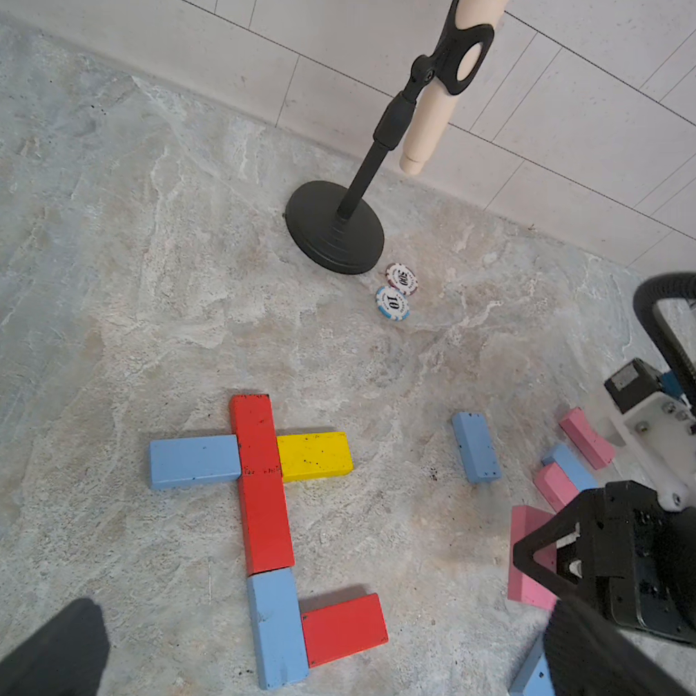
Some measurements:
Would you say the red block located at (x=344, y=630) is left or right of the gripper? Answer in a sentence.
From the hand's current position, the red block located at (x=344, y=630) is to the right.

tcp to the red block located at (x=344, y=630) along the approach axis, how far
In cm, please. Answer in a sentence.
The axial distance from the jaws to the red block located at (x=344, y=630) is 13.1 cm.

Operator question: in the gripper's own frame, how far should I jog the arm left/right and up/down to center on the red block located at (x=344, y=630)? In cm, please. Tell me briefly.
Go 1.1 cm right and 20.4 cm down.

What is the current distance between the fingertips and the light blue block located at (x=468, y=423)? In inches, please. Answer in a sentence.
The gap between the jaw tips and the light blue block located at (x=468, y=423) is about 14.2 in.

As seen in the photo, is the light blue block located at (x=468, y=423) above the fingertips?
Yes.

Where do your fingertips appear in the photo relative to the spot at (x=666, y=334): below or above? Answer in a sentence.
The fingertips appear below the spot at (x=666, y=334) in the photo.

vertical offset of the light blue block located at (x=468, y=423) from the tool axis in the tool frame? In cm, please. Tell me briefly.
It's 16.6 cm down.

